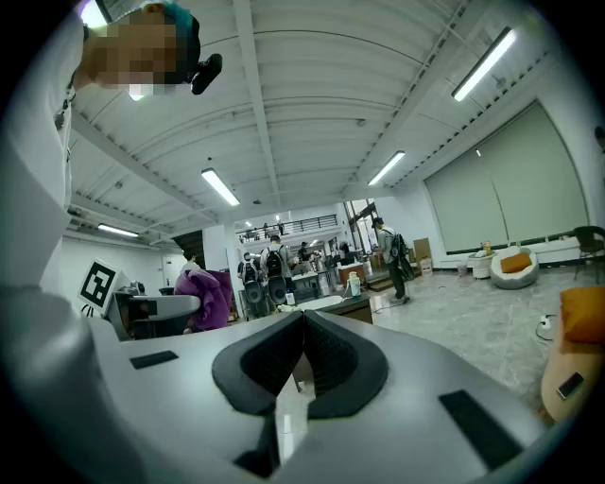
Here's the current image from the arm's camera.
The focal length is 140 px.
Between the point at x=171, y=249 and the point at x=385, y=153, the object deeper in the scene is the point at x=171, y=249.
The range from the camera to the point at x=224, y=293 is 21cm.
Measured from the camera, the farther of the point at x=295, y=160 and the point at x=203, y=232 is the point at x=203, y=232.
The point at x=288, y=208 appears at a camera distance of 392cm.
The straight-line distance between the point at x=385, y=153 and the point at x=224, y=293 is 310cm.
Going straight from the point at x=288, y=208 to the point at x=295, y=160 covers 169cm.
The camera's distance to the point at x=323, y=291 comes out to 150cm.
